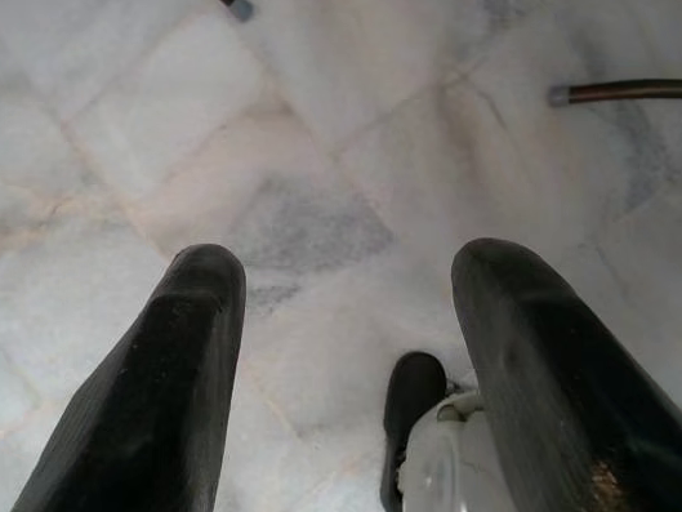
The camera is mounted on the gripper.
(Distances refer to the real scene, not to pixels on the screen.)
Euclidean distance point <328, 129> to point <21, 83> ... 41.2cm
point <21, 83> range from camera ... 67.2cm
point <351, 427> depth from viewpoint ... 64.6cm
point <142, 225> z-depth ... 66.1cm
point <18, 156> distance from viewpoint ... 66.4cm
